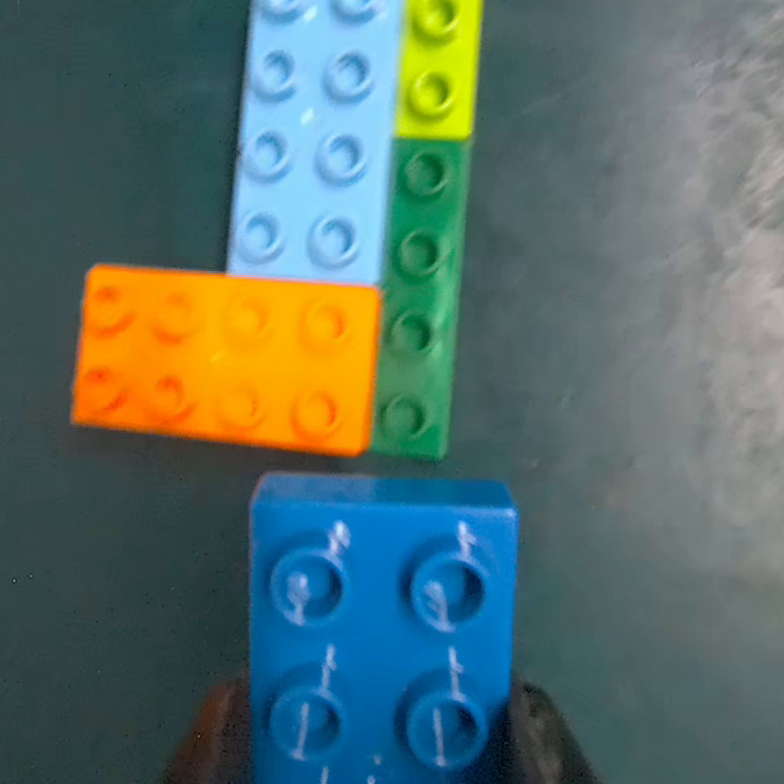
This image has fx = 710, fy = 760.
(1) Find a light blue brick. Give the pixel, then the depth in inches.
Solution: (318, 121), 5.8 inches
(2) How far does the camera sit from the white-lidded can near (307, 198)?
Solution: The camera can't see the white-lidded can from here.
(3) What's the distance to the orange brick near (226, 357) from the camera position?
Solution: 5.7 inches.
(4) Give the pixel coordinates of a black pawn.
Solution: I don't see a black pawn.
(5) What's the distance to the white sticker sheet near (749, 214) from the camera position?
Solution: I can't spot any white sticker sheet.
